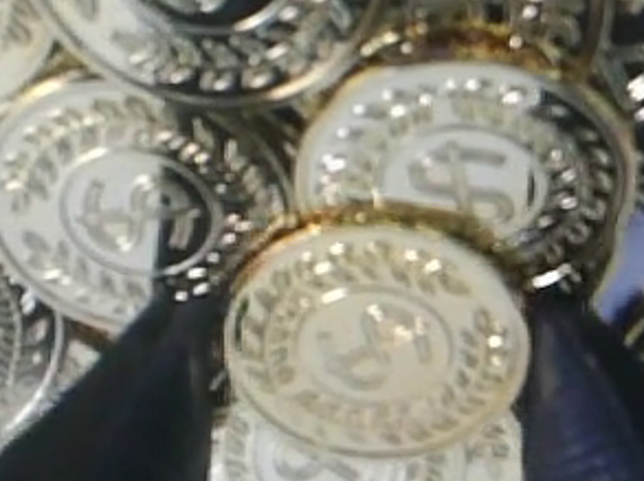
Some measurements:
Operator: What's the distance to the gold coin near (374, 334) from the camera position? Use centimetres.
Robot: 11.5 centimetres
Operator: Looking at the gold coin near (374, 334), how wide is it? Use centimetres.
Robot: 3.2 centimetres
